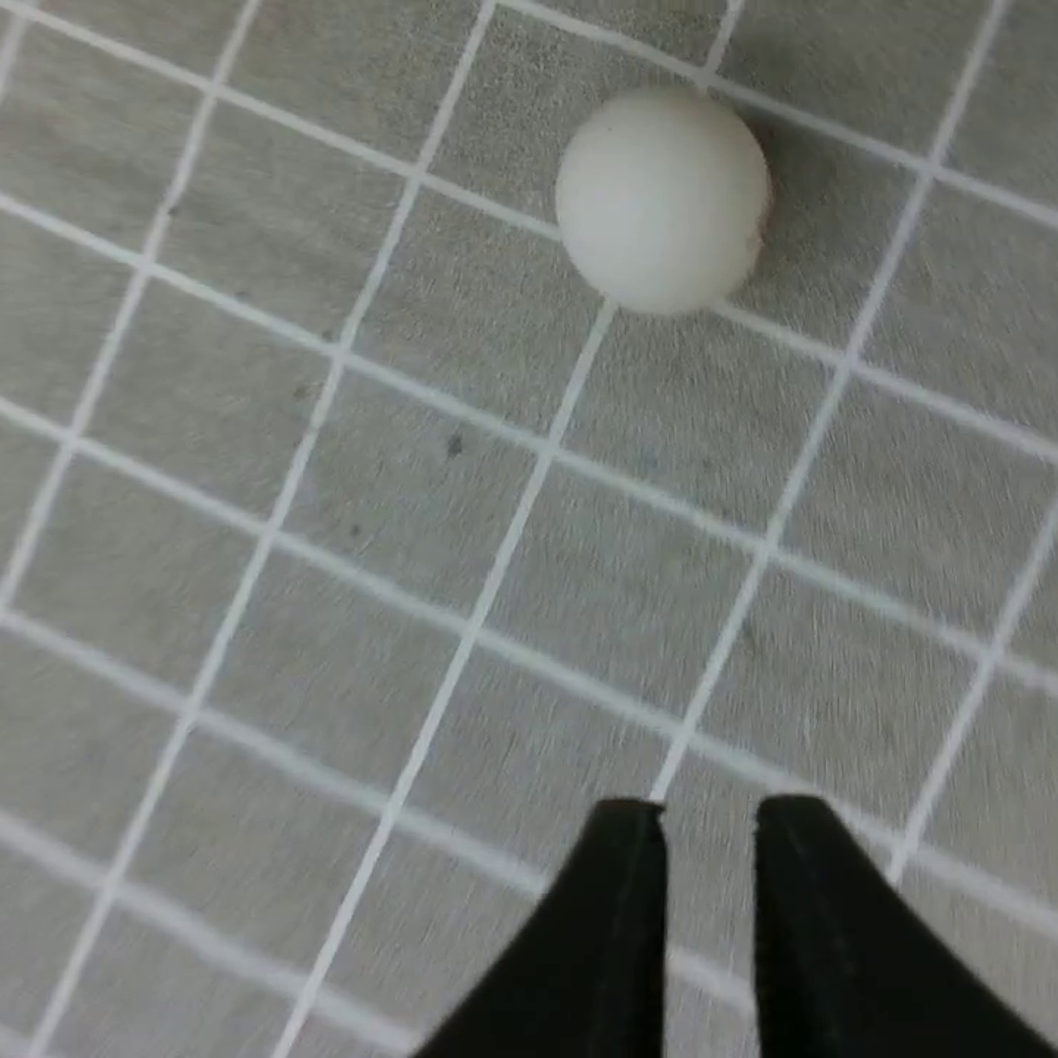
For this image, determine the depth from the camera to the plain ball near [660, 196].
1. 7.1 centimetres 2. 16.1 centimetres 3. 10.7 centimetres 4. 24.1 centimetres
4

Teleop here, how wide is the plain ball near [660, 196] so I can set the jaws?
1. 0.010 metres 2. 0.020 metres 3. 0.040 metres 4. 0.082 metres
3

